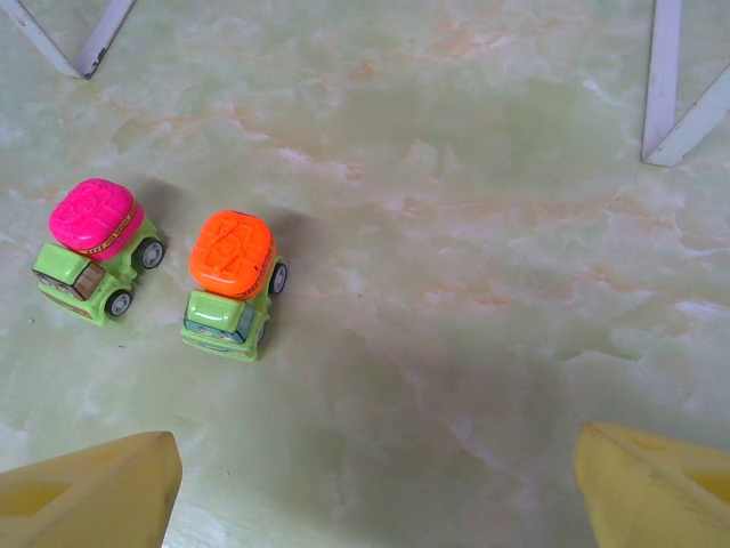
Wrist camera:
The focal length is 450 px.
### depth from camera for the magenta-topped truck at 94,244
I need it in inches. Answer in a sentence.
From the viewpoint of this photo, the magenta-topped truck at 94,244 is 6.3 in away.

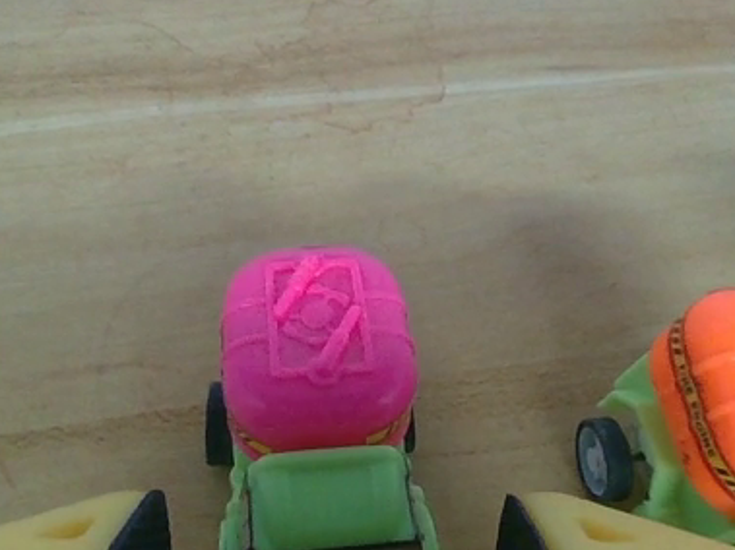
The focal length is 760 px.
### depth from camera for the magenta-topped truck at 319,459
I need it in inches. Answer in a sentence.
From the viewpoint of this photo, the magenta-topped truck at 319,459 is 3.7 in away.

